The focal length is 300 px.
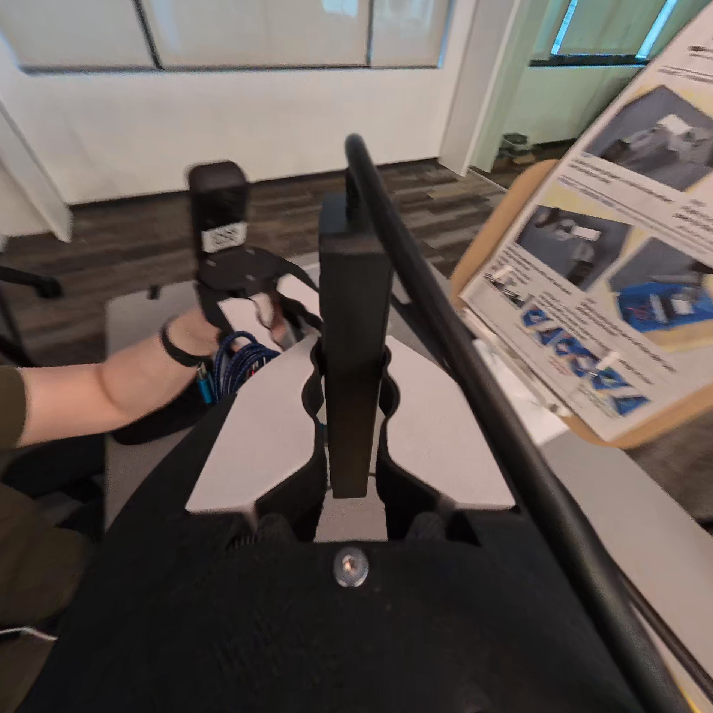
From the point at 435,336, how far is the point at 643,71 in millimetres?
521

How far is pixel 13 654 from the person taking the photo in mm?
310

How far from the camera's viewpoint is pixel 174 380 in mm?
426

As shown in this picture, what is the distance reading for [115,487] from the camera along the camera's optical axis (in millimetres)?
429

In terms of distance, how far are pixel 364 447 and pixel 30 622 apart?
1.576 ft

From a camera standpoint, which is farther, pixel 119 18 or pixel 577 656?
pixel 119 18

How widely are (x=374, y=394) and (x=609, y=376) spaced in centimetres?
37.4

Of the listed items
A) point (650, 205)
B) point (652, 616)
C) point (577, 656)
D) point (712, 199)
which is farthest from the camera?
point (652, 616)

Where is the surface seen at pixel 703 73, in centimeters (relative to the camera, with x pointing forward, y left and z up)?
(30.4, -34.9, 28.4)

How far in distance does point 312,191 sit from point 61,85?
1.632m

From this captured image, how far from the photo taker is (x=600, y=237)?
0.356 meters

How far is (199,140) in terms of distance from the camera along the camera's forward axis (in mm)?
2253

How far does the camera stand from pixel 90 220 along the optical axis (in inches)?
85.09

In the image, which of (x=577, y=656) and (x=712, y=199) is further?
(x=712, y=199)

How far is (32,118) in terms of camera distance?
1.824m

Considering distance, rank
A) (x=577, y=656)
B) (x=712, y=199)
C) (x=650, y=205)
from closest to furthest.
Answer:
1. (x=577, y=656)
2. (x=712, y=199)
3. (x=650, y=205)

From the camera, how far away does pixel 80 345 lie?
57.66 inches

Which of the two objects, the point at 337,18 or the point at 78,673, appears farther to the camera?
the point at 337,18

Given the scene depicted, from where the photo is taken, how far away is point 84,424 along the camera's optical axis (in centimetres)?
41.1

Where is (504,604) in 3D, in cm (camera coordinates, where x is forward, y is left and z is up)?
(4.6, -2.2, -3.8)

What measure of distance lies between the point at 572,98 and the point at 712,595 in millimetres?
4962

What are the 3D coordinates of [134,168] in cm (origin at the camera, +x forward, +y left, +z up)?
(220.1, 162.9, 137.5)

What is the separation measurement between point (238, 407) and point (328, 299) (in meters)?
0.042
